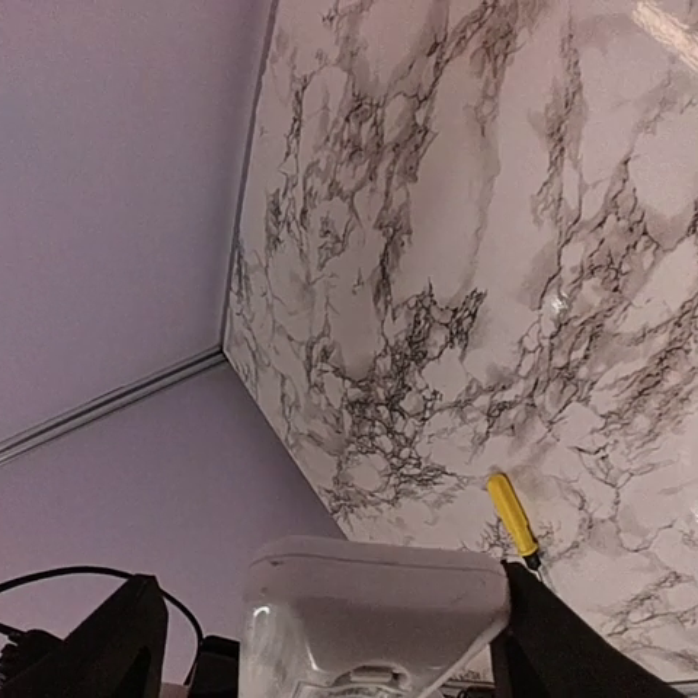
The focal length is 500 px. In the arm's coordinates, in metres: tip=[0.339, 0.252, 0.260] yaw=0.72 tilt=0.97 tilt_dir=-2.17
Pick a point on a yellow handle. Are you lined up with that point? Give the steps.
Yellow handle: at (511, 512)
Where the gripper would land, going straight down: (328, 596)
Error right in the picture ≈ -0.051 m, after correcting for the viewing angle (in raw pixels, the point is right of the landing spot)
Error up in the picture ≈ -0.263 m, after correcting for the viewing angle (in raw pixels, the point is above the landing spot)
Picture right, in the arm's axes = (cos(yaw), sin(yaw)) = (cos(0.72), sin(0.72)) = (0.752, 0.659)
Picture up, in the arm's axes = (-sin(yaw), cos(yaw)) = (-0.659, 0.752)
Move = error right × picture right + error up × picture up = -0.051 × (0.752, 0.659) + (-0.263) × (-0.659, 0.752) = (0.135, -0.231) m
Target = tip + move = (0.339, 0.252) + (0.135, -0.231) = (0.474, 0.021) m
Distance to move = √(0.135² + (-0.231)²) = 0.268 m
Lined up (within 0.02 m)? 0.268 ≥ 0.02, so no
